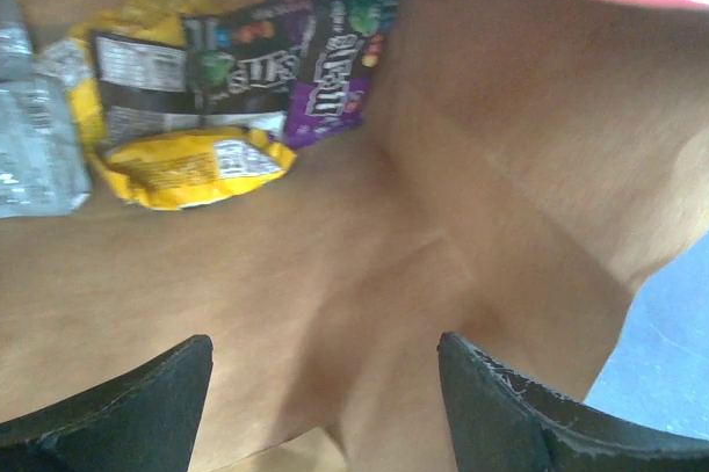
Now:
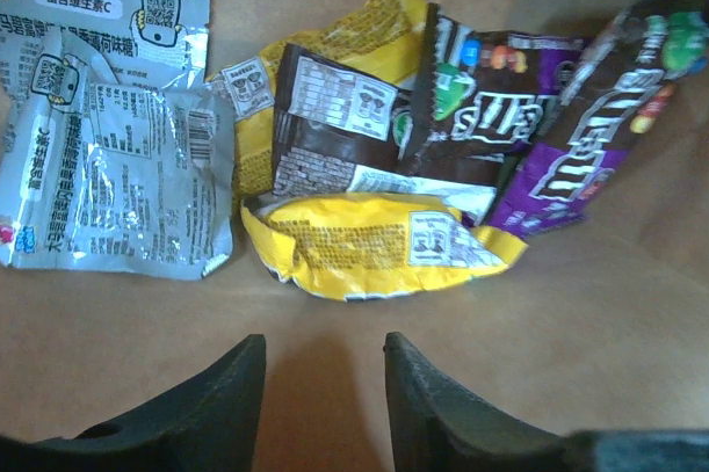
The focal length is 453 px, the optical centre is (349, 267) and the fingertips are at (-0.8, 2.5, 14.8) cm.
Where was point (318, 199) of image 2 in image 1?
[143, 141]
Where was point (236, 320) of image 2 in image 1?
[104, 236]
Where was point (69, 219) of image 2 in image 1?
out of view
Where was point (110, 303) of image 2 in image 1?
[7, 239]
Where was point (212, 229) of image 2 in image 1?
[71, 176]
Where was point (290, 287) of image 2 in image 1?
[138, 206]
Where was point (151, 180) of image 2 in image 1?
[11, 148]
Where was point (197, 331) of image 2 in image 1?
[77, 247]
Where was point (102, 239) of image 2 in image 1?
out of view
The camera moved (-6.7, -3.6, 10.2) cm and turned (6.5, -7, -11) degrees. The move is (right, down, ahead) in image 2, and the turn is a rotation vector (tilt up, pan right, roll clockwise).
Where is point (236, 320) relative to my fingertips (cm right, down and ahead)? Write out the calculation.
In image 1: (104, 236)
Lens distortion: small
With the camera's turn undone = (104, 236) rotated by (-6.5, 7, 11) degrees = (177, 249)
Parallax in y = 249 - 320 = -71 px
Pixels from centre = 249 - 267 = -18 px
Depth = (focal length * move down - pixels from centre * move ahead) / parallax = (453 * (-3.6) - (-18) * 10.2) / (-71) = (-1630.8 - (-183.6)) / (-71) = -1447.2 / (-71) = 20.4 cm
Right of the camera = (x - centre x) * depth / focal length = (236 - 349) * 20.4 / 453 = -5.1 cm
Down from the camera = (y - centre y) * depth / focal length = (320 - 267) * 20.4 / 453 = 2.4 cm
From the fingertips = (right, down, depth) - fingertips = (-5.1, 2.4, 20.4) - (-0.8, 2.5, 14.8) = (-4.3, -0.1, 5.6) cm
Between the fingers? no
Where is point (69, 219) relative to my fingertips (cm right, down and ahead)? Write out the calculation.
In image 1: out of view, so can't triangulate
Estimated depth ≈ 19.8 cm
Right of the camera ≈ -12.4 cm
Down from the camera ≈ -2.1 cm
From the fingertips = (right, down, depth) - fingertips = (-12.4, -2.1, 19.8) - (-0.8, 2.5, 14.8) = (-11.6, -4.6, 5.0) cm
Between the fingers? no
